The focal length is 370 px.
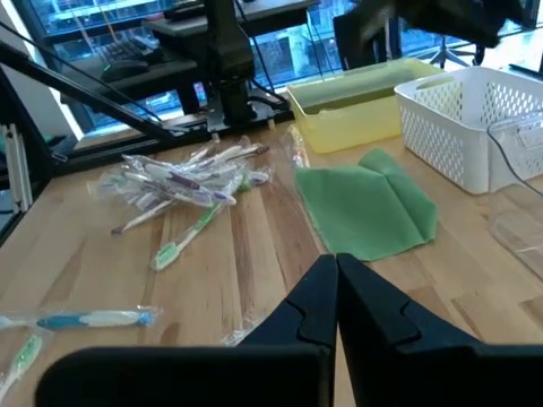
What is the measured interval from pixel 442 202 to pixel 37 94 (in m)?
3.521

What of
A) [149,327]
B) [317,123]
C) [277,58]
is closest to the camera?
[149,327]

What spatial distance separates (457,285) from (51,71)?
0.664 m

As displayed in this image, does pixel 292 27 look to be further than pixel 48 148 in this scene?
Yes

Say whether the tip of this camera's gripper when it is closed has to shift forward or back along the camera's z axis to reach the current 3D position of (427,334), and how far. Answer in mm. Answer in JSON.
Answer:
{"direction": "back", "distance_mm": 49}

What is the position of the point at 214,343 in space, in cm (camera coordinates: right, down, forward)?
(-4.7, 11.8, 31.6)

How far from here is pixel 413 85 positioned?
0.499 m

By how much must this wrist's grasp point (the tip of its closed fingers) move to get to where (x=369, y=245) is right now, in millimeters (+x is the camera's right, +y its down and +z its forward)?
(80, 25, 261)

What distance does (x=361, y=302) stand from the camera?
7.3 centimetres

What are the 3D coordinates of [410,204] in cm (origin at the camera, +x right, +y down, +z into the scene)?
(14.8, 0.1, 37.9)

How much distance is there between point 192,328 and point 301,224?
164 millimetres

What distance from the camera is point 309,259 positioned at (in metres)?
0.374

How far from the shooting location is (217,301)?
355mm

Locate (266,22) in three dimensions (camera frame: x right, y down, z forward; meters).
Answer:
(-0.013, -0.545, 1.107)

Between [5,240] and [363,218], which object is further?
[5,240]

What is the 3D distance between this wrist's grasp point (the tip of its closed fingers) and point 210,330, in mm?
249

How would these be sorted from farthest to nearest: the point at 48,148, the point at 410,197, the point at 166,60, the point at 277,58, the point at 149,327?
1. the point at 277,58
2. the point at 166,60
3. the point at 48,148
4. the point at 410,197
5. the point at 149,327

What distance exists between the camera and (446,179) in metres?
0.437

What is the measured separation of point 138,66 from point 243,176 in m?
0.663

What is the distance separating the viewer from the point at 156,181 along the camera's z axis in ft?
1.696

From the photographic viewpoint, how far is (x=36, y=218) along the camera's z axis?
0.573 m

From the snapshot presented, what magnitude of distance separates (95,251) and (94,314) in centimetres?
11.9

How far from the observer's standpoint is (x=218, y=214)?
481mm

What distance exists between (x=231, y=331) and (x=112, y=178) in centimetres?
33.9

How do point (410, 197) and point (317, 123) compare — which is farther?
point (317, 123)

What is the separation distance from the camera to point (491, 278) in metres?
0.302

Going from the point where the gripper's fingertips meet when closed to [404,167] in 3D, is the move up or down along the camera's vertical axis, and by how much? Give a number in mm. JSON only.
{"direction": "up", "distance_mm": 66}
